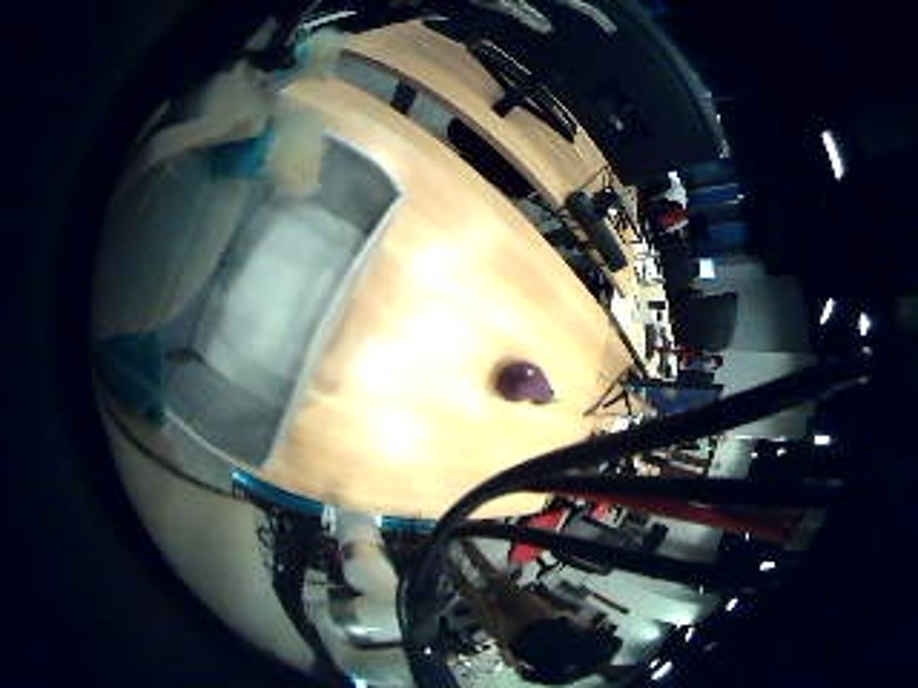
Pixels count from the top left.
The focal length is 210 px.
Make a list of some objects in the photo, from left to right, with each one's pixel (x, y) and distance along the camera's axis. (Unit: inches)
black office chair: [466, 141]; 26.6 in
purple onion: [520, 379]; 16.3 in

